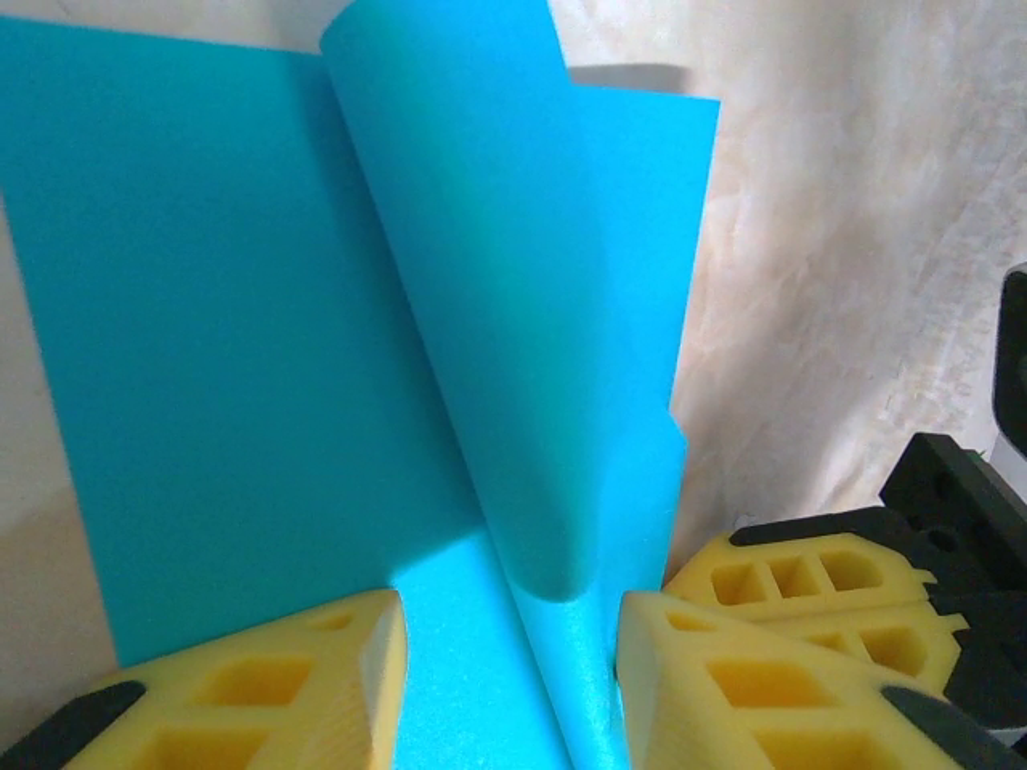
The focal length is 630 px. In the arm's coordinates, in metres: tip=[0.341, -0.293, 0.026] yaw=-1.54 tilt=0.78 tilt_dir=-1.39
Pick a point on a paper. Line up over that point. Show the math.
Paper: pixel (530, 321)
Going straight down, the gripper lands at: (461, 588)
Error right in the image ≈ -0.004 m
Error up in the image ≈ 0.047 m
Image right, in the arm's axes = (cos(yaw), sin(yaw)) = (cos(-1.54), sin(-1.54)) = (0.031, -1.000)
Image up, in the arm's axes = (-sin(yaw), cos(yaw)) = (1.000, 0.031)
Move = error right * image right + error up * image up = -0.004 * (0.031, -1.000) + 0.047 * (1.000, 0.031) = (0.047, 0.005) m
New position = tip + move = (0.341, -0.293) + (0.047, 0.005) = (0.388, -0.288) m
Distance to move = sqrt(0.047^2 + 0.005^2) = 0.047 m
Lined up before the move (within 0.02 m)? 0.047 >= 0.02, so no
